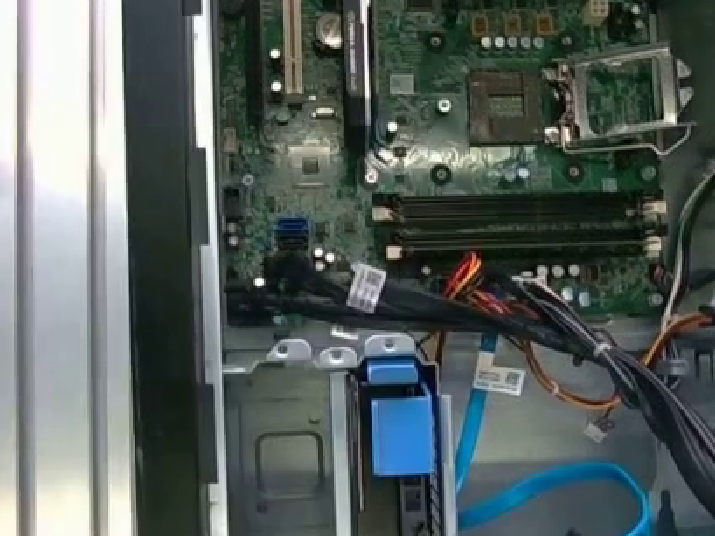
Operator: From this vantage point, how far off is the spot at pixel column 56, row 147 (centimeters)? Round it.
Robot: It's roughly 40 cm from the lens.
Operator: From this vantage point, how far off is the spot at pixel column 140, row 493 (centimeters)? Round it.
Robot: It's roughly 21 cm from the lens.
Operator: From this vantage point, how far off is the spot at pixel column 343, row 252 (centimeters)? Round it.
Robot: It's roughly 38 cm from the lens.
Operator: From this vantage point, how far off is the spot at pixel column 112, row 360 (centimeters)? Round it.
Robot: It's roughly 39 cm from the lens.
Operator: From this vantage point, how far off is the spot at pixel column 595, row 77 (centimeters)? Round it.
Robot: It's roughly 40 cm from the lens.
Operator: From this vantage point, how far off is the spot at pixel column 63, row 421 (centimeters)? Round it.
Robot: It's roughly 38 cm from the lens.
